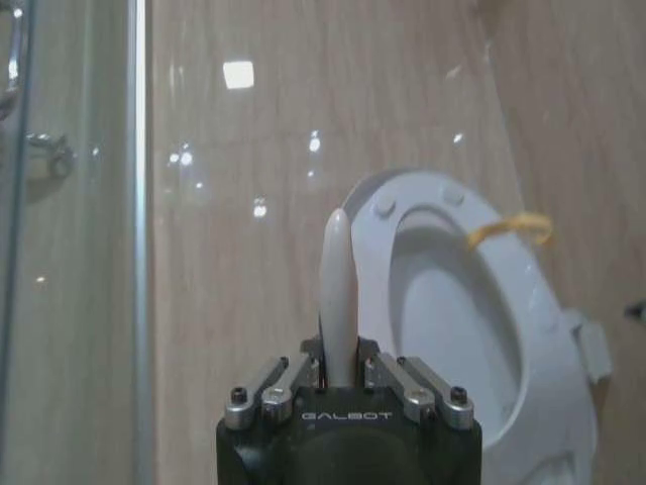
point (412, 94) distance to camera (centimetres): 103.9
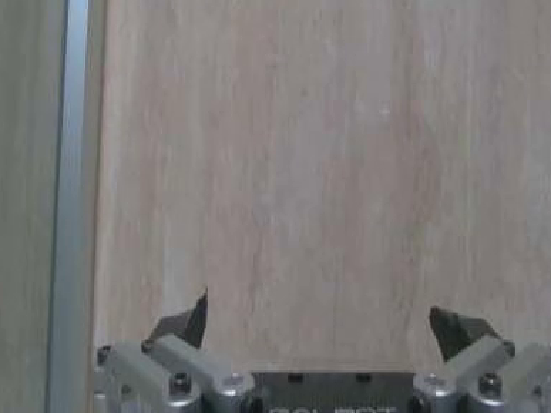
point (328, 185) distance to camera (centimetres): 54.0
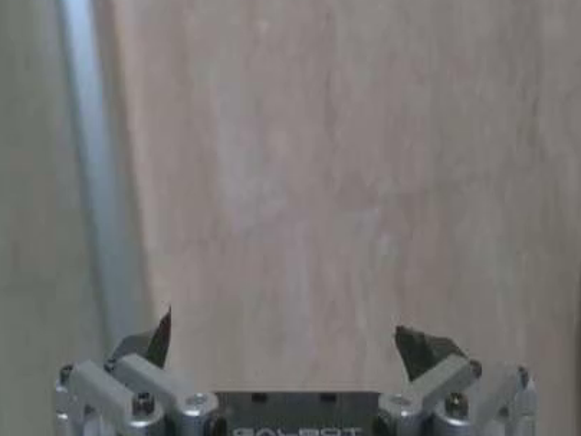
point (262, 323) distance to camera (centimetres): 39.4
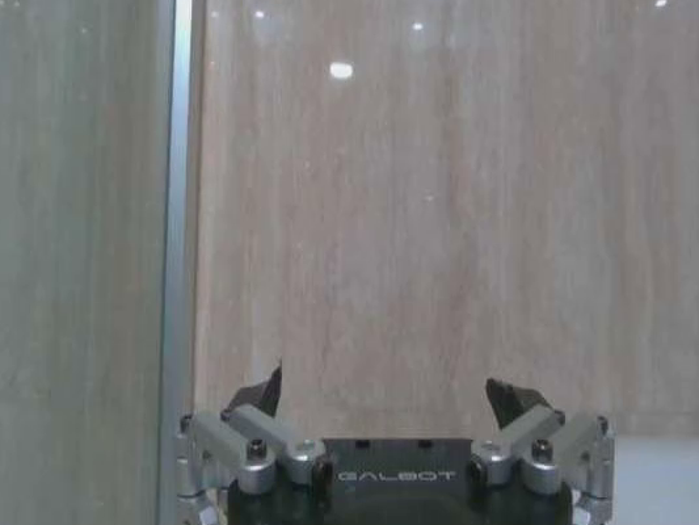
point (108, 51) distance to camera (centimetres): 58.9
